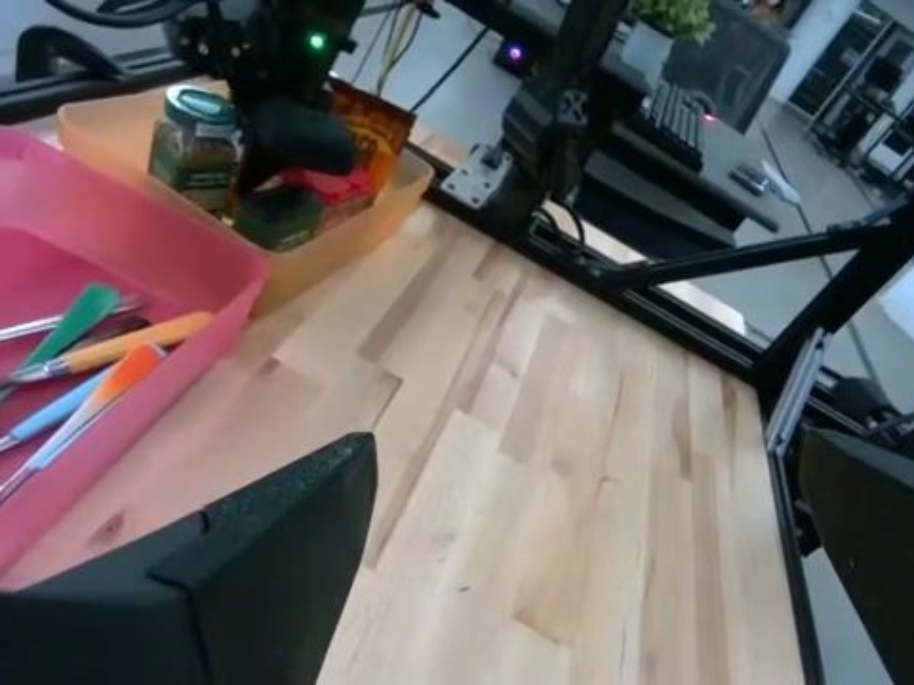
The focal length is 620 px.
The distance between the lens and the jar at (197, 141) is 16.3 inches.
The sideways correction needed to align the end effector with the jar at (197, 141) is 9.5 inches left.
